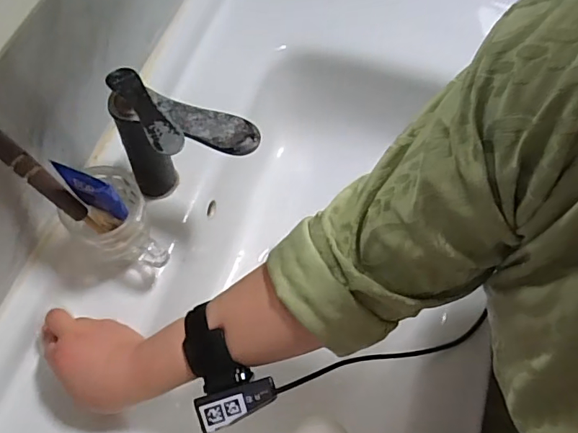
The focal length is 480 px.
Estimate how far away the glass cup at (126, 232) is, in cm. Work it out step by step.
Endpoints: (53, 163), (166, 263)
Real size ≈ 15.6 cm
Size in pixels = √((166 − 53)² + (263 − 163)²) = 151 px
Distance from the camera = focal length × real size ÷ size in pixels = 480 × 15.6 ÷ 151 = 49.6 cm
